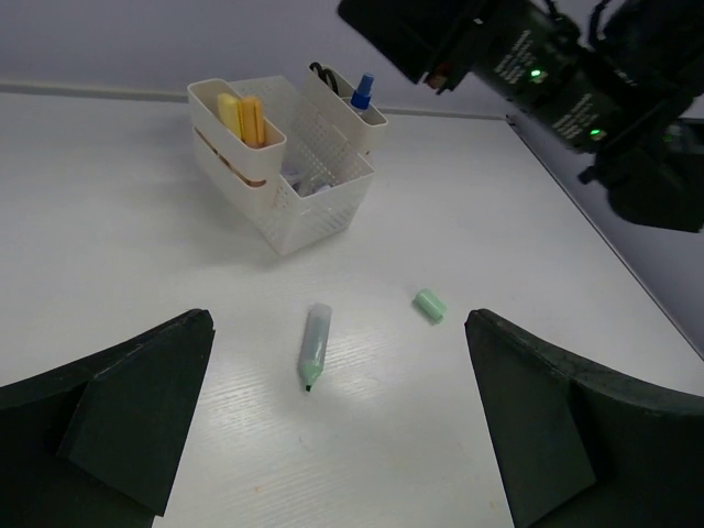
How much is the width of the cream-white organizer? Use centimetres. Round it. Number only.
19
Camera-to-small green eraser block range? Use centimetres. Round it. Number only.
54
In the actual world, the cream-white organizer near (316, 136) is how far from the light green marker near (311, 362)? Use centimetres. Round it. Number only.
29
Which of these two is further from the camera: the cream-white organizer, the light green marker near (311, 362)?
cream-white organizer
